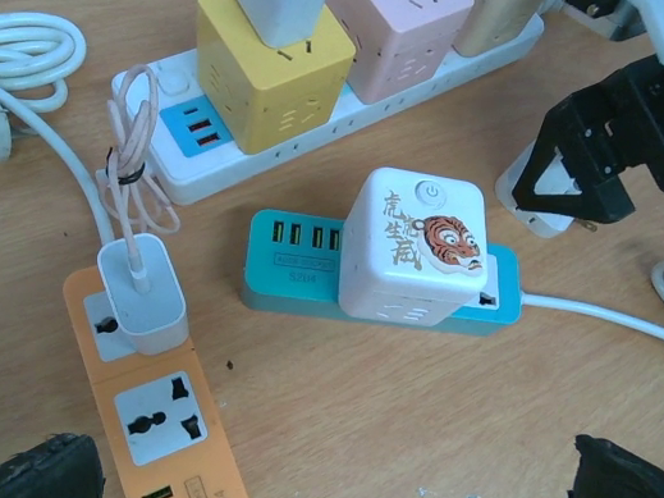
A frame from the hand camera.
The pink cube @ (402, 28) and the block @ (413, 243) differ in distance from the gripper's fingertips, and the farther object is the pink cube.
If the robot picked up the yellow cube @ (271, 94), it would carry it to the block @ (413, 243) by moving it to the right in the frame.
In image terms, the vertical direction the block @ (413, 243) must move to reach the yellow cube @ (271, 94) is up.
